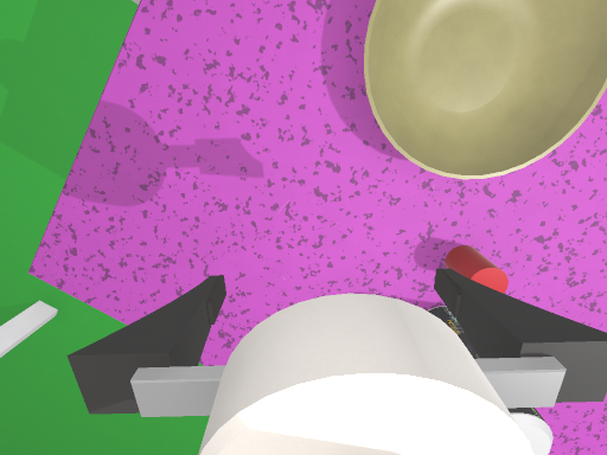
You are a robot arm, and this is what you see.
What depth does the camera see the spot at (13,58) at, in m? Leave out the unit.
1.021
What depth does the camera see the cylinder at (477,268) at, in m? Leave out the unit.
0.267
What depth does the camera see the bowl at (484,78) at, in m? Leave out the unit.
0.258
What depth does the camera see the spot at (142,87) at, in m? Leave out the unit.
0.271
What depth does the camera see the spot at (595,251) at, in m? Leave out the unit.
0.306
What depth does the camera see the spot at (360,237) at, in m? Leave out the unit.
0.309
